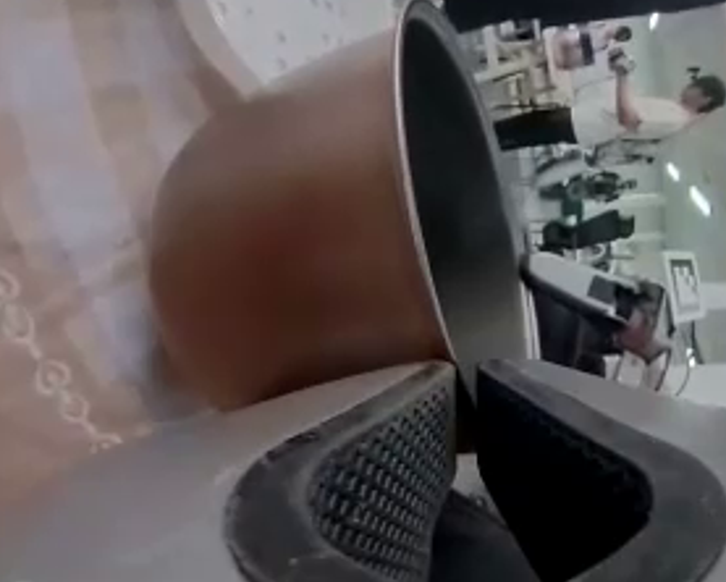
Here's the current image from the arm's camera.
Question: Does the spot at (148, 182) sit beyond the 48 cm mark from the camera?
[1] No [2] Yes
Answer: [1]

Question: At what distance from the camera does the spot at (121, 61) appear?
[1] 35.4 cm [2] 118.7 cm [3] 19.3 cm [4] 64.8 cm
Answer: [3]

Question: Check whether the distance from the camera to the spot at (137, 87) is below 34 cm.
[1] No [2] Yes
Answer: [2]

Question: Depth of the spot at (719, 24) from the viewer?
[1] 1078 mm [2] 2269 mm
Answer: [2]

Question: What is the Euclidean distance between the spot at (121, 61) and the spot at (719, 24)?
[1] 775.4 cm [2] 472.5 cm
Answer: [2]

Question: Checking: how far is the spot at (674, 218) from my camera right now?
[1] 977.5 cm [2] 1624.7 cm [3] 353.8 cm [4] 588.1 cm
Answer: [3]

